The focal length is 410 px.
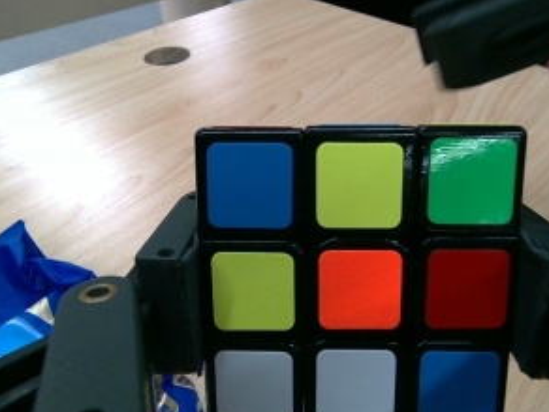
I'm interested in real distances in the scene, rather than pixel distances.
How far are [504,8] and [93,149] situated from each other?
0.297 m

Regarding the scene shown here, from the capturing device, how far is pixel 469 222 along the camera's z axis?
2.76 inches

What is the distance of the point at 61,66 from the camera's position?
0.441 metres

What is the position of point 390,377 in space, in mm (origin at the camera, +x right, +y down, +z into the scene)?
(22, 32, 75)

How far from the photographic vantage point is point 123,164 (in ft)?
1.018

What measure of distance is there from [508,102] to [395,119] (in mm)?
111

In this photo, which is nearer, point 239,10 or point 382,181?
point 382,181

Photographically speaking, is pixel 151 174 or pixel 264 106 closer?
pixel 151 174

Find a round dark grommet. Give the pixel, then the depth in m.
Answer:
(166, 57), 0.450 m

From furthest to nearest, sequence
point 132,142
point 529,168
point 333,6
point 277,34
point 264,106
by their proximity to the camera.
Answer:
1. point 333,6
2. point 277,34
3. point 264,106
4. point 132,142
5. point 529,168

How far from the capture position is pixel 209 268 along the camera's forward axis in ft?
0.248

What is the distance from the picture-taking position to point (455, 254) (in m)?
0.070

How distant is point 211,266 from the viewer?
0.248 ft

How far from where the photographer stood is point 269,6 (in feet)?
1.833

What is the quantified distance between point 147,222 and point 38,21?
1.485 meters

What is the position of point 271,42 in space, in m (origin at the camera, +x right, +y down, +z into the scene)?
(-0.002, -0.187, 0.469)

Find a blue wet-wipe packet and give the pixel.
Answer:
(6, 285)

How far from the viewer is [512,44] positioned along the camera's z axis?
0.115 metres
